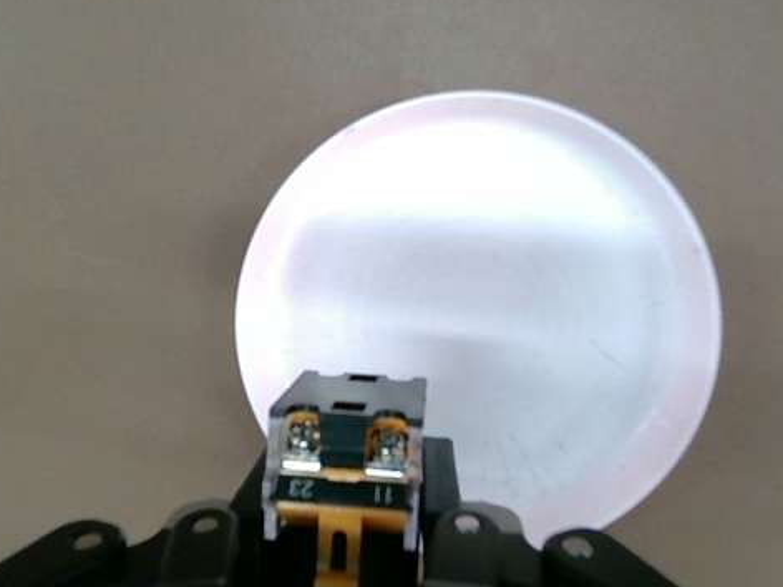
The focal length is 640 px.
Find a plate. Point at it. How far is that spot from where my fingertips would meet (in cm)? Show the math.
Where the fingertips would meet: pixel (361, 478), depth ≈ 16.4 cm
Plate: pixel (478, 242), depth ≈ 25.5 cm
Ahead = object depth − fingertip depth = 25.5 − 16.4 = 9.1 cm
Right of the fingertips ≈ 4.0 cm
Down from the fingertips ≈ -6.0 cm
Straight-line distance = √(ahead² + right² + down²) = √(9.1² + 4.0² + (-6.0)²) = 11.6 cm
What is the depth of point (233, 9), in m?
0.259
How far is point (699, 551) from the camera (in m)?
0.265
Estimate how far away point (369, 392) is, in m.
0.133
